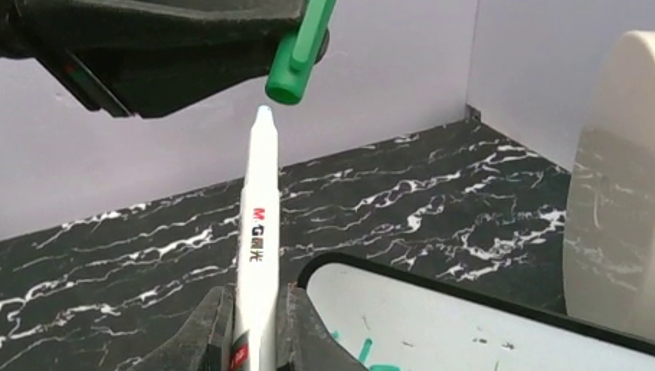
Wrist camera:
<question>How far back from the lens is the spot at pixel (170, 10)?
1. 17.8 cm
2. 5.0 cm
3. 11.6 cm
4. 7.6 cm</question>
<answer>1</answer>
<question>The spot at pixel (13, 361) and the spot at pixel (621, 302): which of them is farther from the lens?
1. the spot at pixel (13, 361)
2. the spot at pixel (621, 302)</question>
<answer>1</answer>
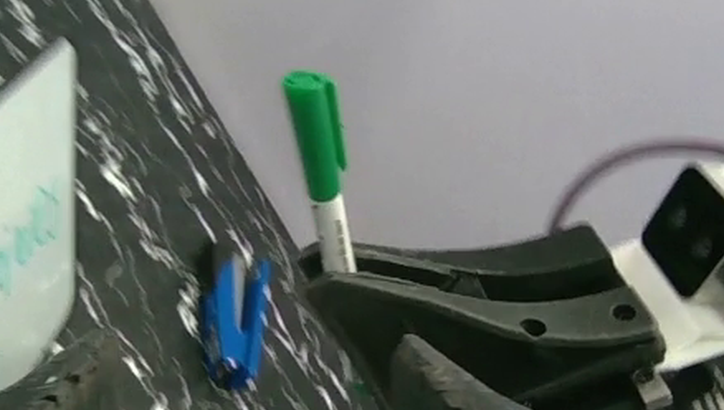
<question>How far back from the lens is the spot at pixel (526, 214)?
1. 76.8 cm
2. 52.6 cm</question>
<answer>1</answer>
<question>The spot at pixel (265, 182) and the spot at pixel (14, 250): which of them is farther from the lens?
1. the spot at pixel (265, 182)
2. the spot at pixel (14, 250)</question>
<answer>1</answer>
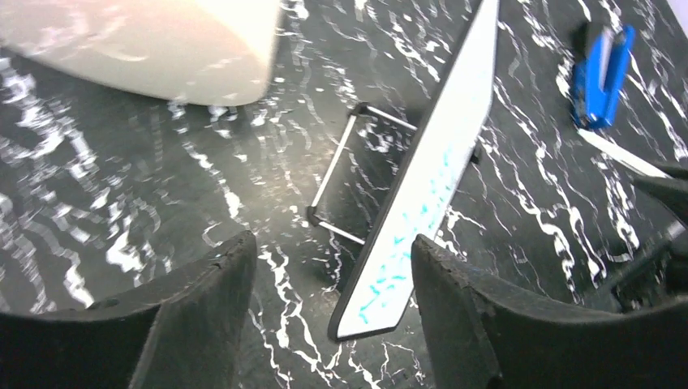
<question>How far back from the lens is the spot at pixel (175, 344)?
1. 74.3 cm
2. 7.6 cm
3. 16.3 cm
4. 34.8 cm</question>
<answer>2</answer>
<question>The spot at pixel (310, 46) and the spot at pixel (190, 309): which of them is farther from the lens?
1. the spot at pixel (310, 46)
2. the spot at pixel (190, 309)</question>
<answer>1</answer>
